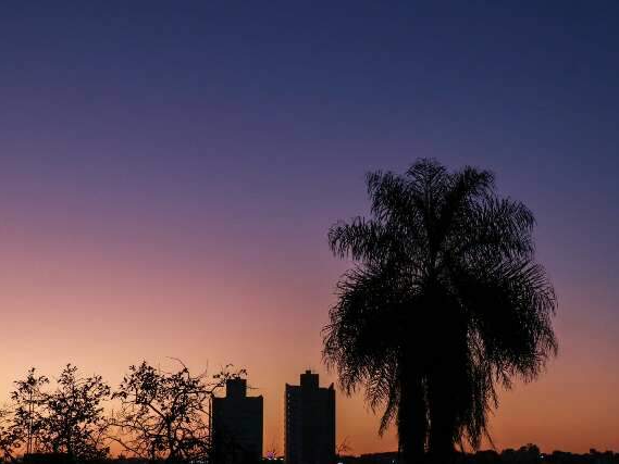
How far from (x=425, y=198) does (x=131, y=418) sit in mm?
8979

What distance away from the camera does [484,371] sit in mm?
21013

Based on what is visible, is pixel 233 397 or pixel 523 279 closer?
pixel 523 279

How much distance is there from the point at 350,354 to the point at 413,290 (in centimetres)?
218

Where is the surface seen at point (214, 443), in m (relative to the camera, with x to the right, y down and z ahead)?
(-2.08, 4.67, 19.69)

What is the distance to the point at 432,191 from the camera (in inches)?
881

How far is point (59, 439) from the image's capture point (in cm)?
2858

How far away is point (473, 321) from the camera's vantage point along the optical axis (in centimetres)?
2088

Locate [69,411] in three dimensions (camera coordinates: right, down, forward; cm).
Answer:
(-775, 579, 2874)

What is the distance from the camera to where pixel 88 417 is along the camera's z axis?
28645 mm

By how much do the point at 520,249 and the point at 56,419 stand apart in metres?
16.2

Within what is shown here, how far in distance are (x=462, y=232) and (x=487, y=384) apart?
11.9 feet

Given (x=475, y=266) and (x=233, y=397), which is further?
(x=233, y=397)

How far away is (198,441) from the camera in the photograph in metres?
20.0

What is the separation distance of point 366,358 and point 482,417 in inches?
119

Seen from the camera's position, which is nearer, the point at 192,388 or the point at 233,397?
the point at 192,388

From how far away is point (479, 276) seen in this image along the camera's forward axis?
827 inches

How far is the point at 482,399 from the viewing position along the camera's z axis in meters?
20.9

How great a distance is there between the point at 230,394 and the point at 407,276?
5539mm

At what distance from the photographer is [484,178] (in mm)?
22283

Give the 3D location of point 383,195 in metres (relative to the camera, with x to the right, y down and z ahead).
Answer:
(1.85, -0.93, 22.47)
